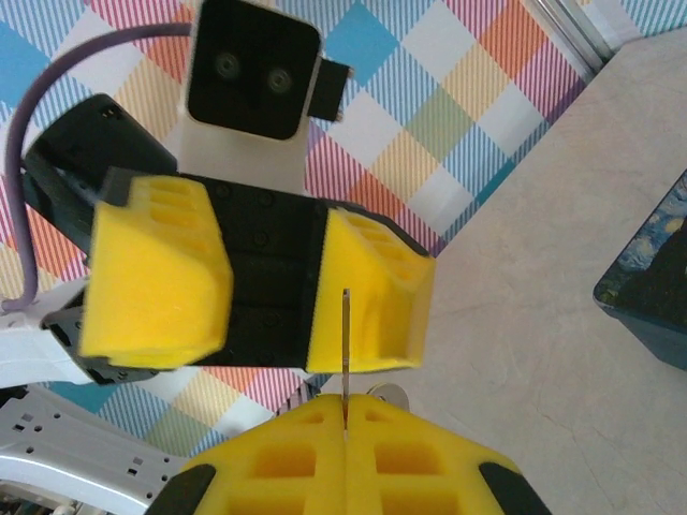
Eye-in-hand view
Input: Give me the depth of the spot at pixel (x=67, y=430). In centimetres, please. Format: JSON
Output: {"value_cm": 38.4}
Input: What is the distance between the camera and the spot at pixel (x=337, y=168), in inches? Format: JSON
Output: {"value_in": 26.5}
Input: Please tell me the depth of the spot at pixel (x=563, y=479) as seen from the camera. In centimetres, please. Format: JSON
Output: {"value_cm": 30.1}
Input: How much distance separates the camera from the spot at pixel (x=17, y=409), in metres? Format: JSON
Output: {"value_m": 0.374}
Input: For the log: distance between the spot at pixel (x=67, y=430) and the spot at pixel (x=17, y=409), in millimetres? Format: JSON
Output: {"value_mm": 45}
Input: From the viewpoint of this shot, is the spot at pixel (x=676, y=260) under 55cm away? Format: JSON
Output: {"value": true}
